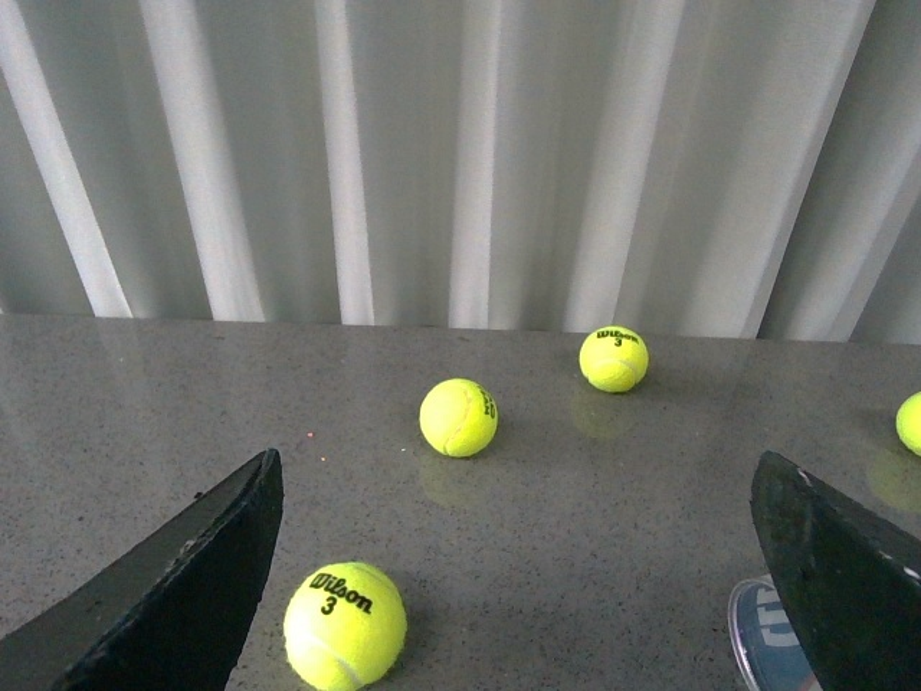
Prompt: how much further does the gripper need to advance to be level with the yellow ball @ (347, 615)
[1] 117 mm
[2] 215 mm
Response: 1

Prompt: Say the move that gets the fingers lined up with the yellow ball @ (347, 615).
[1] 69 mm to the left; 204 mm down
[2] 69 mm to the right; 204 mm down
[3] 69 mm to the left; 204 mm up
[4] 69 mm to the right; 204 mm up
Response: 1

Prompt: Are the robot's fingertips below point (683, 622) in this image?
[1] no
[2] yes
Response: 1

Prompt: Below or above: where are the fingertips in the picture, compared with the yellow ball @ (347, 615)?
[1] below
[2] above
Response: 2

